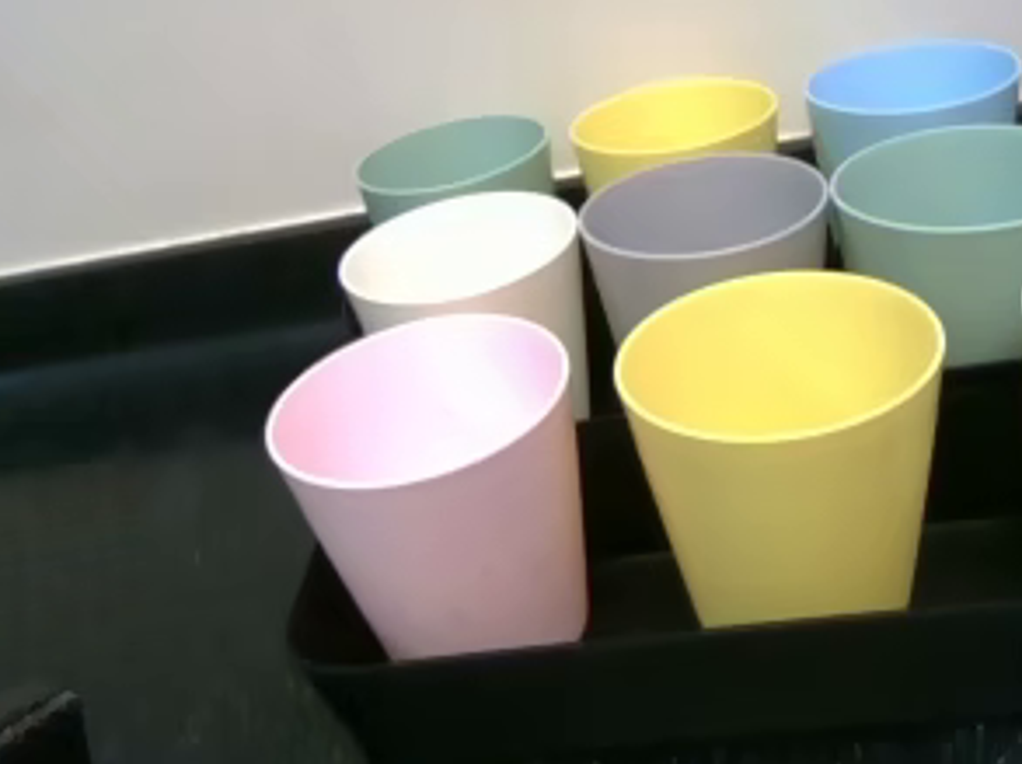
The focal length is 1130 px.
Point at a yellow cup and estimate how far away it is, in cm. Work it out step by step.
Position in the image: (783, 364)
Opposite edges: (771, 273), (806, 617)
Span in pixels = √((806 - 771)² + (617 - 273)²) = 346 px
Real span ≈ 9.0 cm
Depth = focal length · real span / span in pixels = 1130 · 9.0 / 346 = 29.4 cm
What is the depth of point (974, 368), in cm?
31.8
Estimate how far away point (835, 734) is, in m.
0.284
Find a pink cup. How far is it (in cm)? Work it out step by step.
Position in the image: (420, 427)
Opposite edges: (408, 323), (444, 652)
Span in pixels = √((444 - 408)² + (652 - 323)²) = 331 px
Real span ≈ 9.0 cm
Depth = focal length · real span / span in pixels = 1130 · 9.0 / 331 = 30.7 cm
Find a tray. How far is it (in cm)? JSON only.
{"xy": [999, 647], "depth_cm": 26.6}
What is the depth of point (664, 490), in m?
0.269
